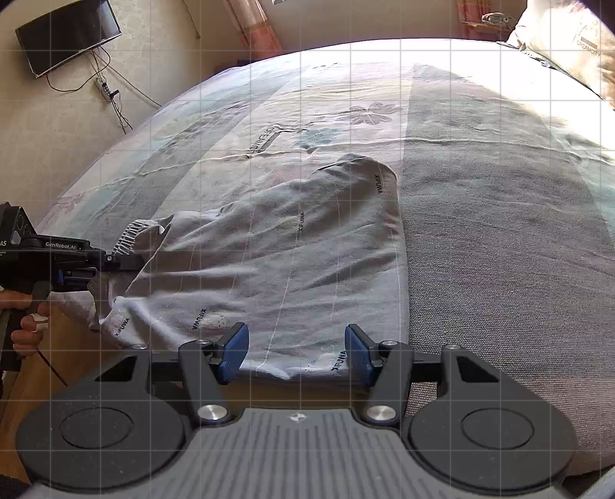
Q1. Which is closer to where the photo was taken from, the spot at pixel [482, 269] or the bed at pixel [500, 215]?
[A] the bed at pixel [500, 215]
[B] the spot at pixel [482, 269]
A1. B

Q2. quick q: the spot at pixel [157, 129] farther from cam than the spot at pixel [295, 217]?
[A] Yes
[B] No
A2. A

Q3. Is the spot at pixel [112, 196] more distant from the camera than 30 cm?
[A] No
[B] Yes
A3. B

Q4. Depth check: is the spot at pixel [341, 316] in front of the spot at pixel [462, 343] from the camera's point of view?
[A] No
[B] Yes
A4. A

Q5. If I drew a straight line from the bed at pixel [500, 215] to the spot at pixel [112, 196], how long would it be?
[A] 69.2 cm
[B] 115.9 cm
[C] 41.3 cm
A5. A

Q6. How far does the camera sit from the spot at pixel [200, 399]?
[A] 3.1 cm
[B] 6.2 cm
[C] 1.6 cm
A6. B

